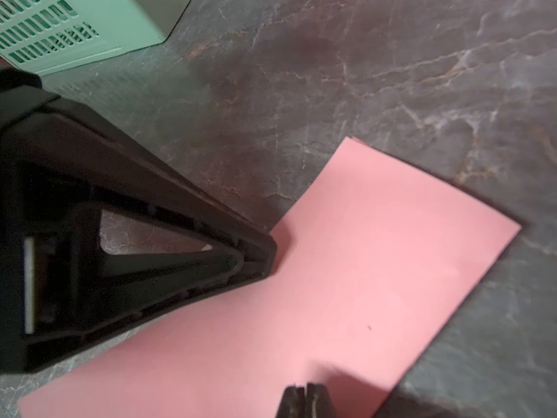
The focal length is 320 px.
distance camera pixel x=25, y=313 The camera is 8.6 cm from pixel x=25, y=313.
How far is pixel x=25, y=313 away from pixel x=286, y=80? Estimated: 14.9 cm.
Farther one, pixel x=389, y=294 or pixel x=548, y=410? My answer is pixel x=389, y=294.
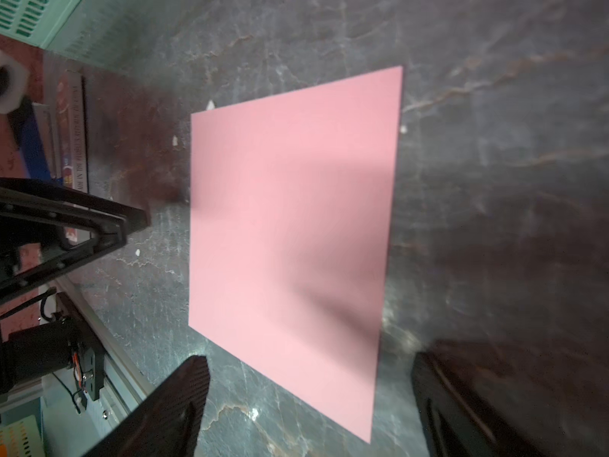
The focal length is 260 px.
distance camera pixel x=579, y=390 The camera is 7.2 cm from pixel x=579, y=390.
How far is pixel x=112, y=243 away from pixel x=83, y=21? Estimated: 32.6 cm.
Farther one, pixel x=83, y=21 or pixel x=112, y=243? My answer is pixel x=83, y=21.
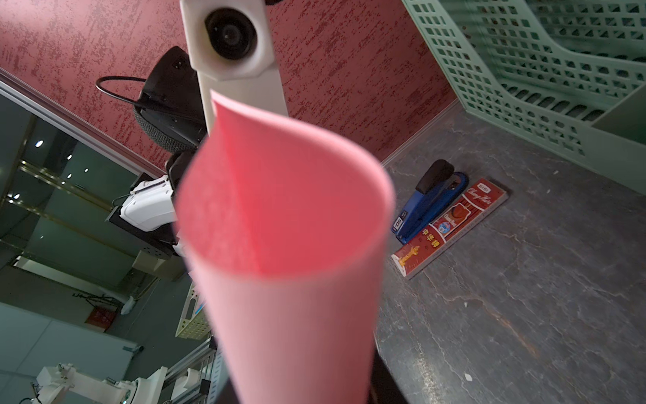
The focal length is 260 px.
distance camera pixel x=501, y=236 The camera is 38.6 cm from pixel x=501, y=236.
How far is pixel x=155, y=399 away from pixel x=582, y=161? Estimated: 117.0 cm.
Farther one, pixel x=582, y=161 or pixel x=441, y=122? My answer is pixel x=441, y=122.
